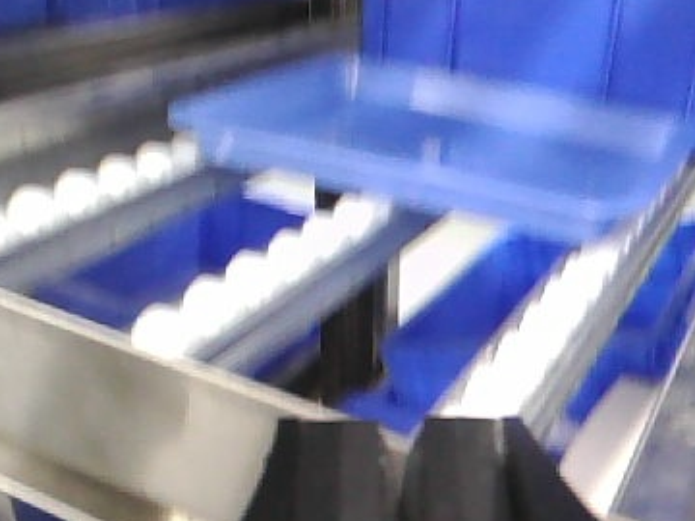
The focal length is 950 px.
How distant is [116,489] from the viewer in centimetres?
40.5

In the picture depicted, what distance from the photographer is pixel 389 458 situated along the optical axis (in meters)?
0.11

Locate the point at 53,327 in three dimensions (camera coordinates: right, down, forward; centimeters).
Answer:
(-11.7, 2.6, 38.9)

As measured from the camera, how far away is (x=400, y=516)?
9.8 centimetres

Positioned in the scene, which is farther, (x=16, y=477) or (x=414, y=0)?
(x=414, y=0)

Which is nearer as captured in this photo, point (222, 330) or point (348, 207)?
point (222, 330)

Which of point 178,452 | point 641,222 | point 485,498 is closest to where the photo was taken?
point 485,498

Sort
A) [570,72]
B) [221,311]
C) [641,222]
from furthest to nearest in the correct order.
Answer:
[570,72]
[641,222]
[221,311]

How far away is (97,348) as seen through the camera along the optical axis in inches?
14.95

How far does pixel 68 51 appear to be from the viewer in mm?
823

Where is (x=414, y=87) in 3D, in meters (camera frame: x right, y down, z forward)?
(0.055, -0.144, 0.788)

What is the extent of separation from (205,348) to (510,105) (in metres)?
0.41

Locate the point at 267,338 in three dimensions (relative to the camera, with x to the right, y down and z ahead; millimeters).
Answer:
(-40, 39, 482)

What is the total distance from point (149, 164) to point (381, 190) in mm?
163

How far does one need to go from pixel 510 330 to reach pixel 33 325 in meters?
0.21

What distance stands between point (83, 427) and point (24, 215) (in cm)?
19.6

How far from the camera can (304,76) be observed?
0.76m

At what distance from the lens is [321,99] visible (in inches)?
29.70

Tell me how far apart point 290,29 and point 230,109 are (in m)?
0.36

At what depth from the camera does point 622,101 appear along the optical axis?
73.7 centimetres

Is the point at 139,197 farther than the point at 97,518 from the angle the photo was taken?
Yes

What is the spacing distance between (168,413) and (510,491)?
0.936 feet

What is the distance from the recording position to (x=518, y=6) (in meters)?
0.75
